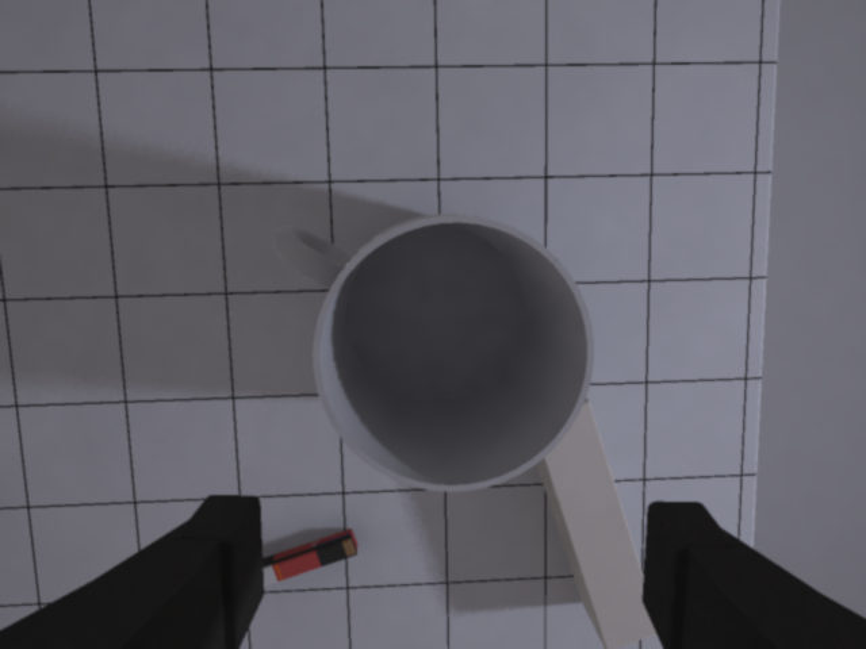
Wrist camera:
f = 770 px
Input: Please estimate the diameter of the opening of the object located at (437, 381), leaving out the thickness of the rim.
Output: about 9.4 cm
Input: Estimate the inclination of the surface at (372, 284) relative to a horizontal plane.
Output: about 0 deg
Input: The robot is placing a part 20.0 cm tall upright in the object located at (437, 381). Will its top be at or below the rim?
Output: no
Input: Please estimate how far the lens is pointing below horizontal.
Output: about 80 deg
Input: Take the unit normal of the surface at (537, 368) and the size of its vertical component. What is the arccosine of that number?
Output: about 87 deg
